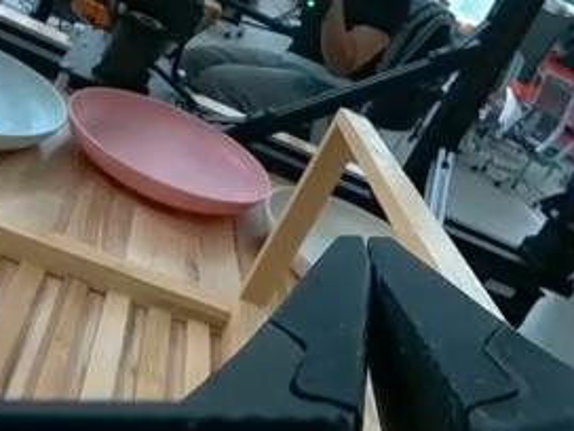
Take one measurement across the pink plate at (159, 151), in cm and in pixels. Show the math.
Real size ≈ 19.1 cm
Edges: (69, 105), (257, 200)
Size in the image = √((257 − 69)² + (200 − 105)²) = 211 px
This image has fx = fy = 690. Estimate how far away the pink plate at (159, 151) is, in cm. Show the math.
Distance = focal length × real size ÷ size in the image = 690 × 19.1 ÷ 211 = 62.5 cm
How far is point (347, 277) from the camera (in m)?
0.087
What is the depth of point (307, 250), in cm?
63.0
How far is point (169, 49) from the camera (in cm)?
73.7
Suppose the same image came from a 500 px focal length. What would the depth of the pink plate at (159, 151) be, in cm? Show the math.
Distance = focal length × real size ÷ size in the image = 500 × 19.1 ÷ 211 = 45.3 cm
